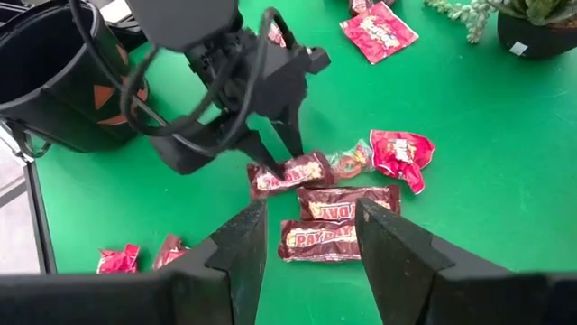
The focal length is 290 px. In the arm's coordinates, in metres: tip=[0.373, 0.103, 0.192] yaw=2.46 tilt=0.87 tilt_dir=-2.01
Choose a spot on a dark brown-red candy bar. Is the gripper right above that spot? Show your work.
Dark brown-red candy bar: pixel (315, 240)
Spot straight below the gripper: (354, 272)
Error right in the picture ≈ -0.031 m
Error up in the picture ≈ 0.027 m
Picture right, in the arm's axes = (cos(yaw), sin(yaw)) = (cos(2.46), sin(2.46)) = (-0.777, 0.630)
Picture up, in the arm's axes = (-sin(yaw), cos(yaw)) = (-0.630, -0.777)
Move = error right × picture right + error up × picture up = -0.031 × (-0.777, 0.630) + 0.027 × (-0.630, -0.777) = (0.007, -0.041) m
Goal = tip + move = (0.373, 0.103) + (0.007, -0.041) = (0.380, 0.062) m
Length of the move = √(0.007² + (-0.041)²) = 0.042 m
Lined up (within 0.02 m)? 0.042 ≥ 0.02, so no
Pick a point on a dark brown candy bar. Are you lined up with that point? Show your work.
Dark brown candy bar: pixel (327, 203)
Spot straight below the gripper: (354, 272)
Error right in the picture ≈ -0.019 m
Error up in the picture ≈ 0.065 m
Picture right, in the arm's axes = (cos(yaw), sin(yaw)) = (cos(2.46), sin(2.46)) = (-0.777, 0.630)
Picture up, in the arm's axes = (-sin(yaw), cos(yaw)) = (-0.630, -0.777)
Move = error right × picture right + error up × picture up = -0.019 × (-0.777, 0.630) + 0.065 × (-0.630, -0.777) = (-0.026, -0.062) m
Goal = tip + move = (0.373, 0.103) + (-0.026, -0.062) = (0.347, 0.041) m
Length of the move = √((-0.026)² + (-0.062)²) = 0.067 m
Lined up (within 0.02 m)? 0.067 ≥ 0.02, so no
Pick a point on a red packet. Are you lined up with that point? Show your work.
Red packet: pixel (377, 32)
Spot straight below the gripper: (354, 272)
Error right in the picture ≈ 0.062 m
Error up in the picture ≈ 0.305 m
Picture right, in the arm's axes = (cos(yaw), sin(yaw)) = (cos(2.46), sin(2.46)) = (-0.777, 0.630)
Picture up, in the arm's axes = (-sin(yaw), cos(yaw)) = (-0.630, -0.777)
Move = error right × picture right + error up × picture up = 0.062 × (-0.777, 0.630) + 0.305 × (-0.630, -0.777) = (-0.240, -0.198) m
Goal = tip + move = (0.373, 0.103) + (-0.240, -0.198) = (0.133, -0.095) m
Length of the move = √((-0.240)² + (-0.198)²) = 0.311 m
Lined up (within 0.02 m)? 0.311 ≥ 0.02, so no
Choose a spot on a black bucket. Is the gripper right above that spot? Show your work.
Black bucket: pixel (59, 95)
Spot straight below the gripper: (354, 272)
Error right in the picture ≈ -0.271 m
Error up in the picture ≈ 0.163 m
Picture right, in the arm's axes = (cos(yaw), sin(yaw)) = (cos(2.46), sin(2.46)) = (-0.777, 0.630)
Picture up, in the arm's axes = (-sin(yaw), cos(yaw)) = (-0.630, -0.777)
Move = error right × picture right + error up × picture up = -0.271 × (-0.777, 0.630) + 0.163 × (-0.630, -0.777) = (0.108, -0.297) m
Goal = tip + move = (0.373, 0.103) + (0.108, -0.297) = (0.481, -0.194) m
Length of the move = √(0.108² + (-0.297)²) = 0.316 m
Lined up (within 0.02 m)? 0.316 ≥ 0.02, so no
